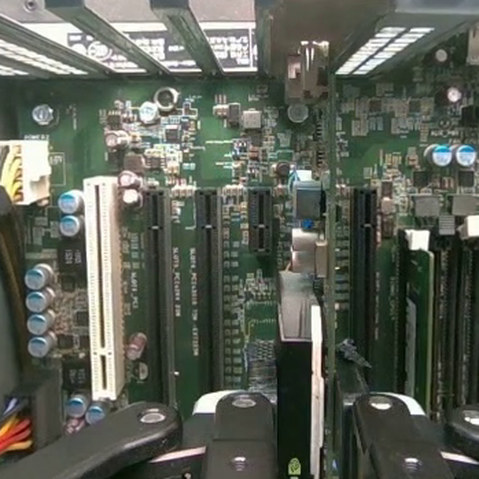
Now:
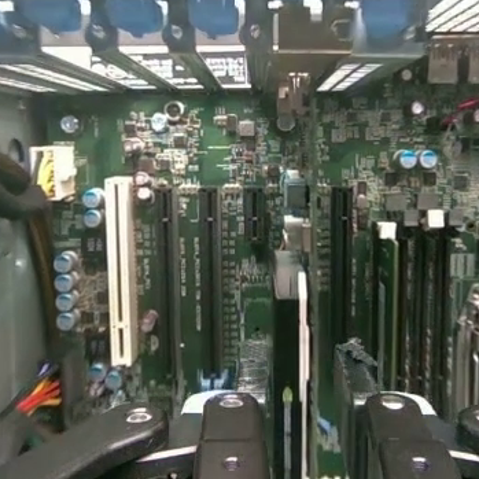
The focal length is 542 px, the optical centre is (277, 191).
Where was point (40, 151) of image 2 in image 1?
[5, 146]
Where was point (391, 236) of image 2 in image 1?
[424, 246]
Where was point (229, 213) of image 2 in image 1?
[232, 219]
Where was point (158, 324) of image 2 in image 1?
[147, 350]
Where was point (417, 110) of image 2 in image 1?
[454, 97]
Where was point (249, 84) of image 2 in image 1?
[254, 67]
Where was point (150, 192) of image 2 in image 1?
[138, 195]
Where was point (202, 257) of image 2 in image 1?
[199, 271]
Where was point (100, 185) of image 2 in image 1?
[79, 187]
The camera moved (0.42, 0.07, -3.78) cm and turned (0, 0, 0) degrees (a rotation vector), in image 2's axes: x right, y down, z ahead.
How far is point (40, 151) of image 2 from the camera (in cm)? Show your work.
Same point in image 1: (5, 146)
Lens distortion: small
Corrected for the turn = (5, 146) rotated by (0, 0, 0) degrees = (5, 146)
Parallax in x = 5 - 40 = -35 px
Pixels from centre = 5 - 277 = -272 px
Depth = (focal length * move right - pixels from centre * move ahead) / parallax = (542 * 0.42 - (-272) * (-3.78)) / (-35) = (227.64 - 1028.16) / (-35) = -800.52 / (-35) = 22.9 cm
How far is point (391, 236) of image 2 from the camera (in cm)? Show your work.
Same point in image 1: (424, 246)
Lens distortion: small
Corrected for the turn = (424, 246) rotated by (0, 0, 0) degrees = (424, 246)
Parallax in x = 424 - 391 = 33 px
Pixels from centre = 424 - 277 = 147 px
Depth = (focal length * move right - pixels from centre * move ahead) / parallax = (542 * 0.42 - 147 * (-3.78)) / 33 = (227.64 - (-555.66)) / 33 = 783.3 / 33 = 23.7 cm
